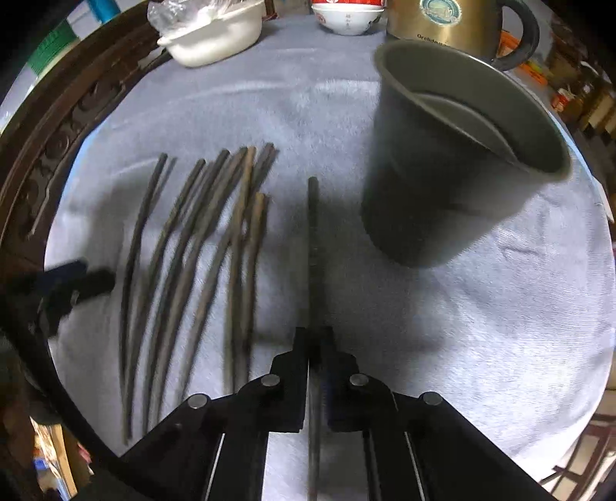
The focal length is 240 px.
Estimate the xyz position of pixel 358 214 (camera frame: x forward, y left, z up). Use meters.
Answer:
(0.138, -0.028, 0.035)

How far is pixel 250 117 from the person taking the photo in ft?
0.578

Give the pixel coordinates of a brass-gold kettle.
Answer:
(454,19)

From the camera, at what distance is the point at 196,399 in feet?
0.211

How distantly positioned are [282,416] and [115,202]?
246mm

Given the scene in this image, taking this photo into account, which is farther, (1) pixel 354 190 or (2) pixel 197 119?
(2) pixel 197 119

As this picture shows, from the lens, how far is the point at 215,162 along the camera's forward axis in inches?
6.26

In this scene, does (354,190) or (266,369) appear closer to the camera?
(266,369)

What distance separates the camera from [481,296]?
4.74 inches

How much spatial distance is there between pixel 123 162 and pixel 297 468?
1.086 feet

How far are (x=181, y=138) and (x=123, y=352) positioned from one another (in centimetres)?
20.1

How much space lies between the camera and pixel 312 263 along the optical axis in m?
0.132

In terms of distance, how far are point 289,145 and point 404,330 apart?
0.150m

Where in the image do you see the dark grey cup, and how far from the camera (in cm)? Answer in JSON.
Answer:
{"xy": [443, 200], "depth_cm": 6.8}

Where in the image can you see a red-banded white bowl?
(346, 17)

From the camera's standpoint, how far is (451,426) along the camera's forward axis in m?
0.051

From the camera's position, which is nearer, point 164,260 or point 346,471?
point 346,471

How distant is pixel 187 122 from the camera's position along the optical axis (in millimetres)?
187

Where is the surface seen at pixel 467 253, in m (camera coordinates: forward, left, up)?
(0.128, -0.100, 0.012)

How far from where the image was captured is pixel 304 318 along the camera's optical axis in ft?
0.409
